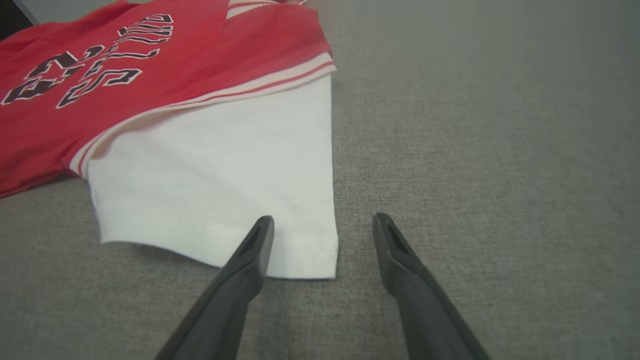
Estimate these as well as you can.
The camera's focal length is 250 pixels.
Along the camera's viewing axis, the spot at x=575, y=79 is 6 in out.
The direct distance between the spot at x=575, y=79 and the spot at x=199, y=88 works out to 10 in.
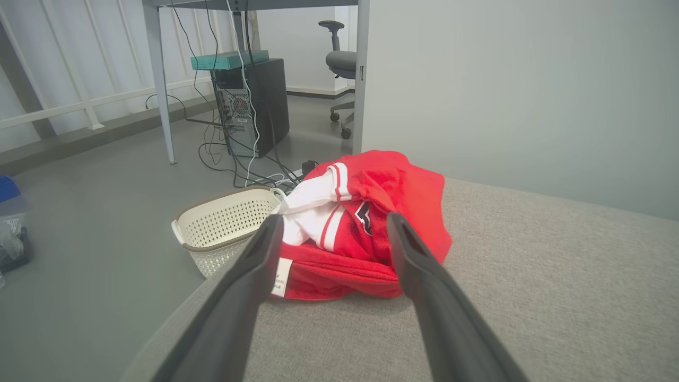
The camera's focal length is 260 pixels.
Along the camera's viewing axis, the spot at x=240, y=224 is 30 in out.
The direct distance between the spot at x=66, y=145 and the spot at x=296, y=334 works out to 67 in.
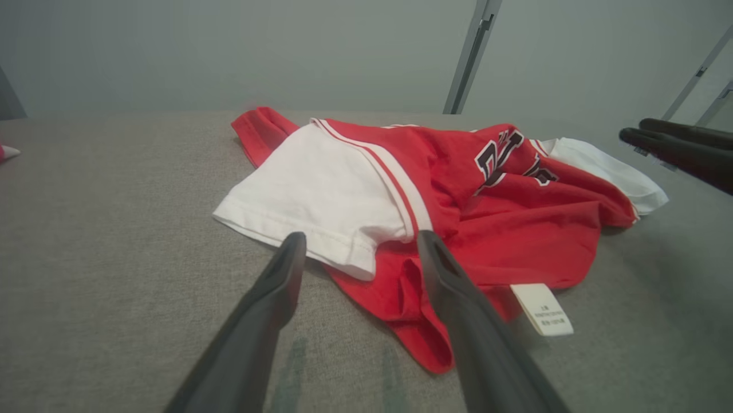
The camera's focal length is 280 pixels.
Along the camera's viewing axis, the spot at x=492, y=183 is 9 in out.
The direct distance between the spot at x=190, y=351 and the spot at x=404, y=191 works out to 6 in.
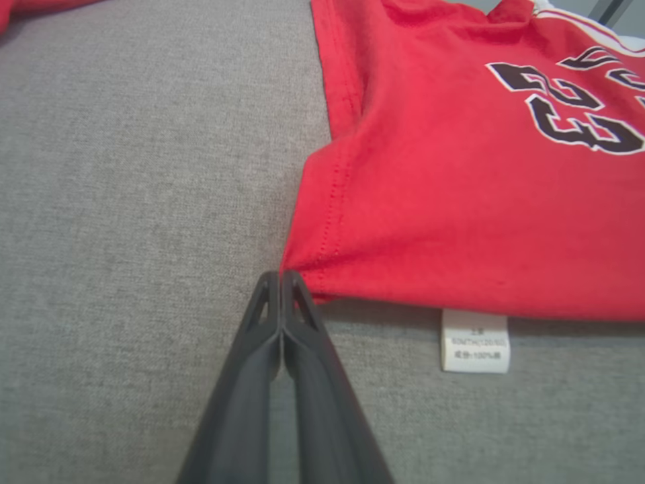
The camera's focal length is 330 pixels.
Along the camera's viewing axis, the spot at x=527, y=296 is 5 in out.
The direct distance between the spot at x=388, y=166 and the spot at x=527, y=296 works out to 3 in.
